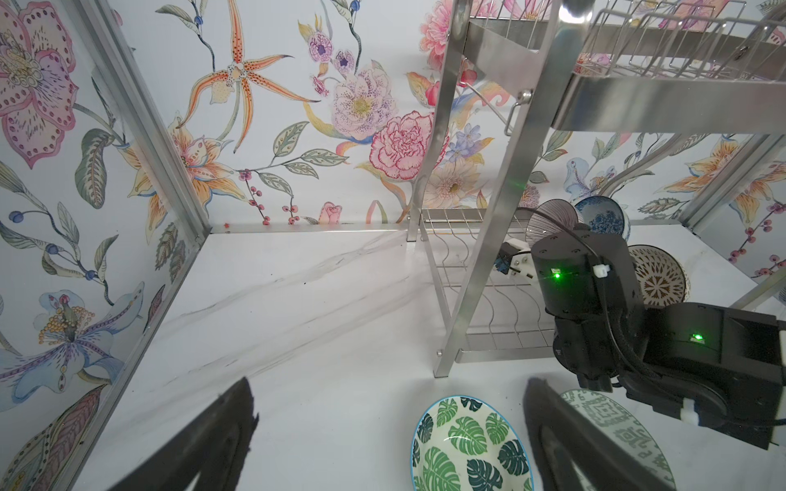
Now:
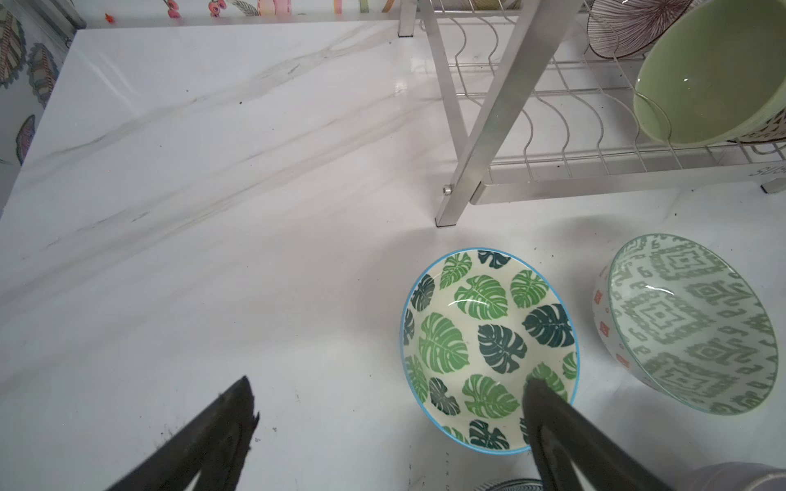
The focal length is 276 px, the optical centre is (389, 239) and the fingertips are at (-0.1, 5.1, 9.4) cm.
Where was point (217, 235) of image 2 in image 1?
[283, 378]
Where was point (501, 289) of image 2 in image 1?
[480, 429]
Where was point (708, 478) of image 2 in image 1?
out of view
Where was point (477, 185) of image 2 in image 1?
[458, 350]
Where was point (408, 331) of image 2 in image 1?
[415, 456]
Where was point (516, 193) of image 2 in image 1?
[485, 356]
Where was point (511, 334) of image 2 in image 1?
[491, 467]
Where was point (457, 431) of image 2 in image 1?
out of view
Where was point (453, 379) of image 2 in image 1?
out of view
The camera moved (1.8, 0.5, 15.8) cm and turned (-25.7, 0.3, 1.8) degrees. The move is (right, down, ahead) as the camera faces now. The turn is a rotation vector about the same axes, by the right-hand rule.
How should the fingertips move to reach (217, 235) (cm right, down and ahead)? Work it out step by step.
Match in image 1: (283, 378)
Lens distortion: small
Without the rotation = (283, 378) rotated by (25.7, -0.3, -1.8) degrees = (295, 247)
Disparity in x = 295 - 217 = 78 px
Pixels from centre = 295 - 389 = -94 px
Depth = (focal length * move right - pixels from centre * move ahead) / disparity = (276 * 1.8 - (-94) * 15.8) / 78 = (496.8 - (-1485.2)) / 78 = 1982 / 78 = 25.4 cm
Right of the camera = (x - centre x) * depth / focal length = (217 - 389) * 25.4 / 276 = -15.8 cm
Down from the camera = (y - centre y) * depth / focal length = (235 - 239) * 25.4 / 276 = -0.4 cm
Offset = (right, down, depth) - fingertips = (-15.8, -0.4, 25.4) - (-0.1, 5.1, 9.4) = (-15.7, -5.5, 16.0) cm
Between the fingers? no
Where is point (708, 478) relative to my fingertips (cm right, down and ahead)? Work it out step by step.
Match in image 1: out of view, so can't triangulate
Estimated depth: about 17.5 cm
Right of the camera: about 20.3 cm
Down from the camera: about 14.2 cm
Offset = (right, down, depth) - fingertips = (20.3, 14.2, 17.5) - (-0.1, 5.1, 9.4) = (20.4, 9.1, 8.1) cm
Between the fingers? no
